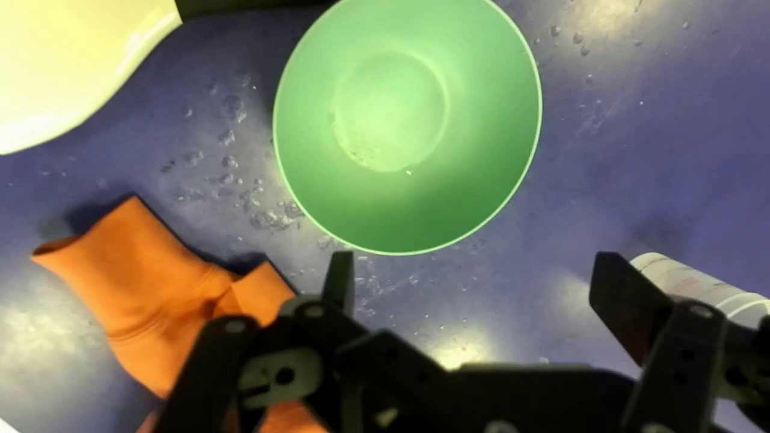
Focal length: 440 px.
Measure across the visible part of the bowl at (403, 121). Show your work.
True size ≈ 16.3 cm
Opposite edges: (274, 127), (539, 127)
Size in the image = 539 - 274 = 265 px
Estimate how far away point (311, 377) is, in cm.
11.6
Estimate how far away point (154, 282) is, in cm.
30.6
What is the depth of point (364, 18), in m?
0.278
